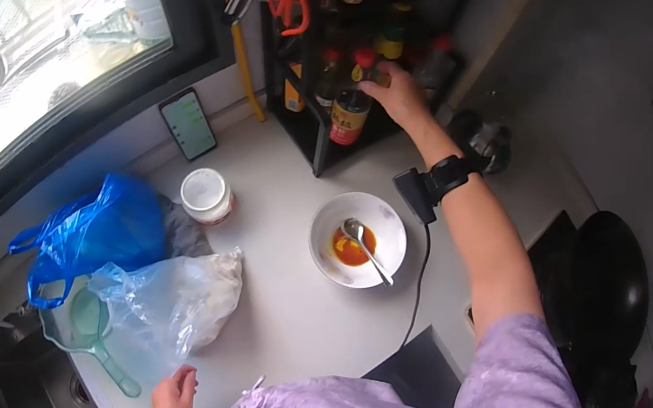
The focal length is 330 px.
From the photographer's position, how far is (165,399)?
0.37 m

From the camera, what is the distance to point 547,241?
2.116 feet

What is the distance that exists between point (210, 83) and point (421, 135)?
412 millimetres

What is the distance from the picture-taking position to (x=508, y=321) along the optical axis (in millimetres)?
242

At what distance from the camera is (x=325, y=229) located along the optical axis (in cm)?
61.7

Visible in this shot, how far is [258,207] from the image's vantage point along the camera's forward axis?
2.139 feet

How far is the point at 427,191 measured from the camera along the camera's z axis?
38.4 cm

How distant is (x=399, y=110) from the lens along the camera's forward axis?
404mm

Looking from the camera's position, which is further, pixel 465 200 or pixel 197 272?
pixel 197 272

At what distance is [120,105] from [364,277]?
0.53m

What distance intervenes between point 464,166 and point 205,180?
44.1 cm

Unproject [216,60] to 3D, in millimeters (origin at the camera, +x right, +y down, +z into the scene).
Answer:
(-194, -261, 529)

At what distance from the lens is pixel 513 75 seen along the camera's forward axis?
0.71m

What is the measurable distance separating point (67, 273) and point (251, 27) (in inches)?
18.52

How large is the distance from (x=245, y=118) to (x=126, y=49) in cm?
31.3

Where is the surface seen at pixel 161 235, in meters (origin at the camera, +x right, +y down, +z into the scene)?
(-0.298, 0.055, 0.542)

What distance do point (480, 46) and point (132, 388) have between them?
0.90 meters

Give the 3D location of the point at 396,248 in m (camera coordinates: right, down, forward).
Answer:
(0.134, 0.084, 0.621)

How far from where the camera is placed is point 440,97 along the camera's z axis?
71.4cm

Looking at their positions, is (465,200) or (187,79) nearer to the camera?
(465,200)
